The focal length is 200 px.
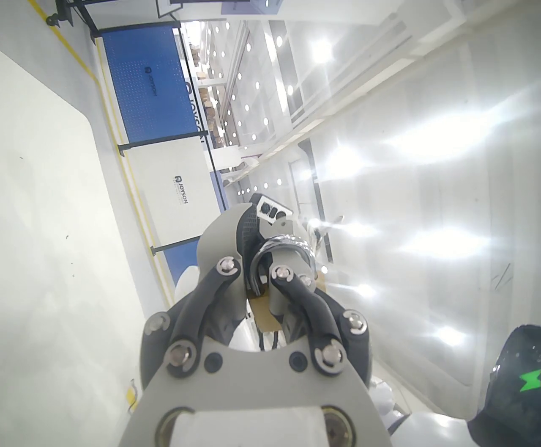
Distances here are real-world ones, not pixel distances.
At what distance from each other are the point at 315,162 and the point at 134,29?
4.07 m

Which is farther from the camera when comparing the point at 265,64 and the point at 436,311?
the point at 265,64

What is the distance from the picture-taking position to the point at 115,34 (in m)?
2.28

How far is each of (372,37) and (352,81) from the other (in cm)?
65.3

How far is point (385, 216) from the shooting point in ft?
11.74

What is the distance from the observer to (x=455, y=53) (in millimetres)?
2170

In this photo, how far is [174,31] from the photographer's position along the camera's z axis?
2478 millimetres

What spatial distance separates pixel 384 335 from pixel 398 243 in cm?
217.5

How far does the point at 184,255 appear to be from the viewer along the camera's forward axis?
117.81 inches

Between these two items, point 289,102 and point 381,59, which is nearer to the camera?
point 381,59

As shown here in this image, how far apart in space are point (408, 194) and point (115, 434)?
3885 mm

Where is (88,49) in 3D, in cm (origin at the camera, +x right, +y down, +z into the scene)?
(-201.1, -201.3, 210.0)

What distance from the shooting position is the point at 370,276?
4.18 m

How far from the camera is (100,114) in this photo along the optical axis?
87.52 inches

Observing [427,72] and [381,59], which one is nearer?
[427,72]

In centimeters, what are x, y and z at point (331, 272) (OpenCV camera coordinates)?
(180.0, 127.9, 527.5)

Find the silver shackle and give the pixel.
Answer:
[282, 246]

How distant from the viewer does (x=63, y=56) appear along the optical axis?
1.53 meters
